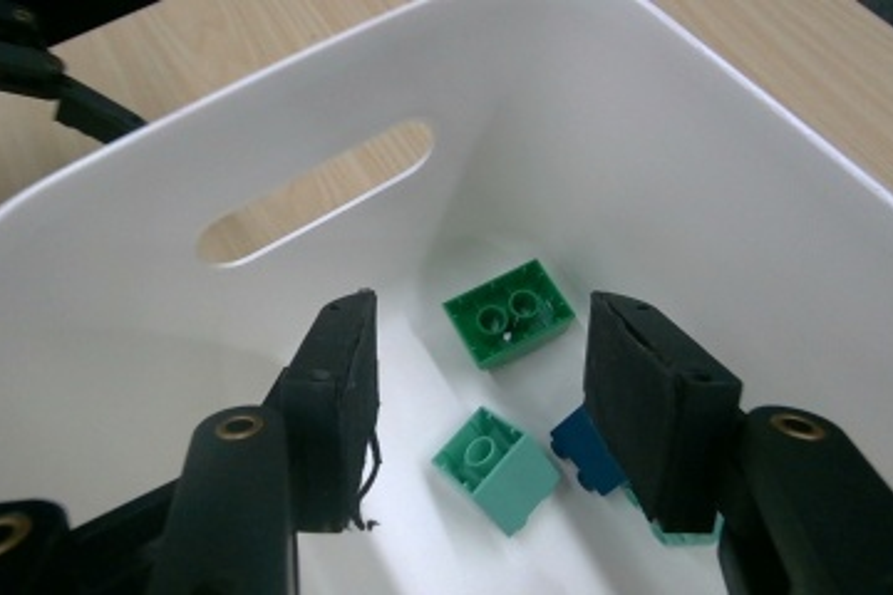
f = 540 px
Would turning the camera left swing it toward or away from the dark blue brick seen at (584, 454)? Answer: away from
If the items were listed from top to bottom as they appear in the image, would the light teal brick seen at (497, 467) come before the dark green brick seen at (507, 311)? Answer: no
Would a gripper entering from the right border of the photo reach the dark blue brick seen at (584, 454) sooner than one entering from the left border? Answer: yes
